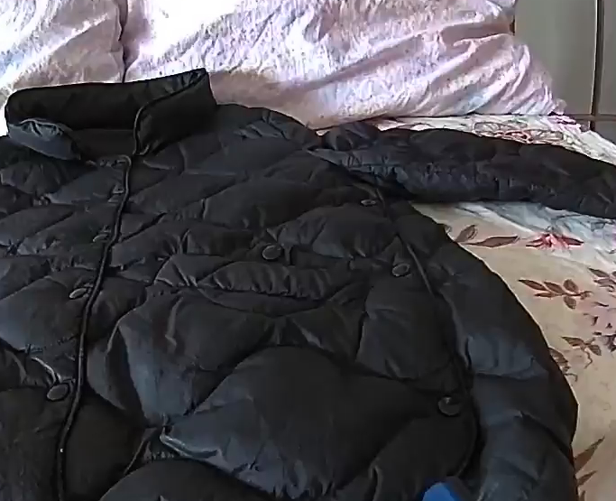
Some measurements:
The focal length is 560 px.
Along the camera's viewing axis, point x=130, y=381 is 28.2 centimeters out.
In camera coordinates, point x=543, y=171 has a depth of 45.8 centimeters.
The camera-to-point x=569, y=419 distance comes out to 24.6 centimeters.
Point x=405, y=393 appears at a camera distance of 26.1 centimeters.
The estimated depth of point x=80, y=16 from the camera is 61.9 centimeters.
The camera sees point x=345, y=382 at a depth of 26.7 centimeters.
